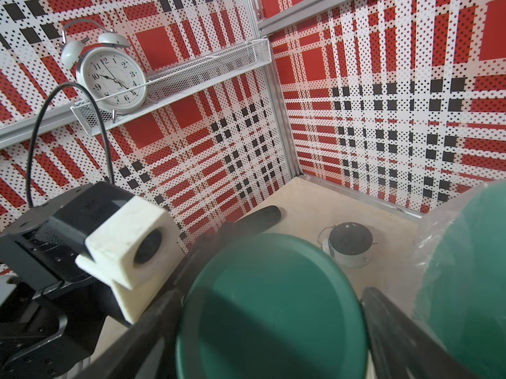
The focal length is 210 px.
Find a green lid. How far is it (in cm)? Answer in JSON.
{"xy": [272, 313], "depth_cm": 8.8}
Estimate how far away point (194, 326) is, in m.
0.084
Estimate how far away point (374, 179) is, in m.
0.610
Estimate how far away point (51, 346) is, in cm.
16.7
